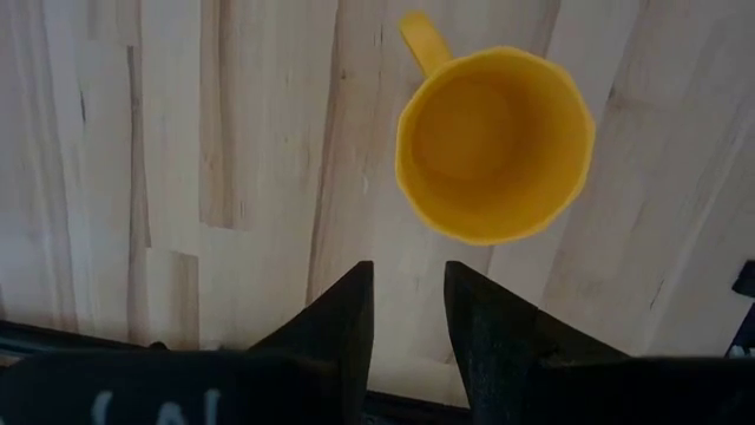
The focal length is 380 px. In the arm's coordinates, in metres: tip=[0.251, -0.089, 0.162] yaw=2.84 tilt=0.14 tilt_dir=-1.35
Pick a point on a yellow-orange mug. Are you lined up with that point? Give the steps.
Yellow-orange mug: pixel (497, 125)
Going straight down, the gripper lands at: (413, 221)
Offset right in the picture ≈ 0.057 m
Offset up in the picture ≈ 0.044 m
Picture right, in the arm's axes = (cos(yaw), sin(yaw)) = (cos(2.84), sin(2.84)) = (-0.955, 0.297)
Picture up, in the arm's axes = (-sin(yaw), cos(yaw)) = (-0.297, -0.955)
Move = offset right · picture right + offset up · picture up = 0.057 · (-0.955, 0.297) + 0.044 · (-0.297, -0.955) = (-0.068, -0.025) m
Goal = tip + move = (0.251, -0.089) + (-0.068, -0.025) = (0.183, -0.114) m
Length of the move = √((-0.068)² + (-0.025)²) = 0.072 m
Lined up (within 0.02 m)? 0.072 ≥ 0.02, so no
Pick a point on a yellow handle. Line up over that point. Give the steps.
Yellow handle: pixel (422, 39)
Going straight down, the gripper lands at: (413, 221)
Offset right in the picture ≈ 0.004 m
Offset up in the picture ≈ 0.083 m
Picture right, in the arm's axes = (cos(yaw), sin(yaw)) = (cos(2.84), sin(2.84)) = (-0.955, 0.297)
Picture up, in the arm's axes = (-sin(yaw), cos(yaw)) = (-0.297, -0.955)
Move = offset right · picture right + offset up · picture up = 0.004 · (-0.955, 0.297) + 0.083 · (-0.297, -0.955) = (-0.028, -0.078) m
Goal = tip + move = (0.251, -0.089) + (-0.028, -0.078) = (0.223, -0.167) m
Length of the move = √((-0.028)² + (-0.078)²) = 0.083 m
Lined up before the move (within 0.02 m)? 0.083 ≥ 0.02, so no
